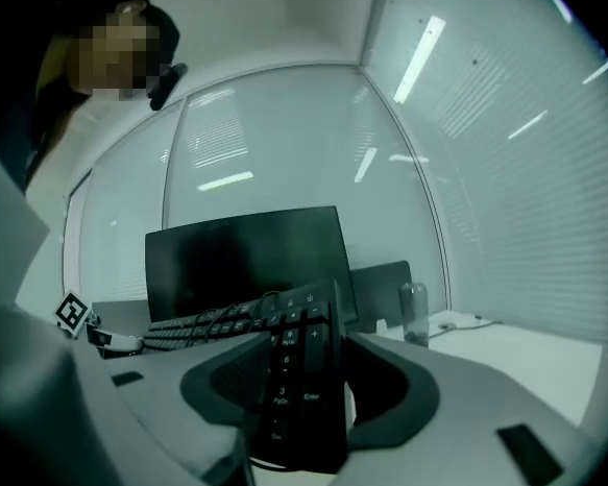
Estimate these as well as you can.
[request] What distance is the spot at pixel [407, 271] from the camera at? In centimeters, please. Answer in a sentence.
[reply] The camera is separated from the spot at pixel [407, 271] by 52.0cm.
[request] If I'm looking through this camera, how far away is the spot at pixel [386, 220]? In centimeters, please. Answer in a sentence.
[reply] The spot at pixel [386, 220] lies at roughly 60.0cm from the camera.
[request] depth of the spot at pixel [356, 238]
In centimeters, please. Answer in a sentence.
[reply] The spot at pixel [356, 238] is at a depth of 59.1cm.
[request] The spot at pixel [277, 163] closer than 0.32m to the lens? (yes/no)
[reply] no
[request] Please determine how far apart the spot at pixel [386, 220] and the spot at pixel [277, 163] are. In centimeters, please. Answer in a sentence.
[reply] The spot at pixel [386, 220] and the spot at pixel [277, 163] are 52.0cm apart.
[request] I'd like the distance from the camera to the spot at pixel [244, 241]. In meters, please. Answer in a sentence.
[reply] The z-distance from the camera to the spot at pixel [244, 241] is 0.422m.
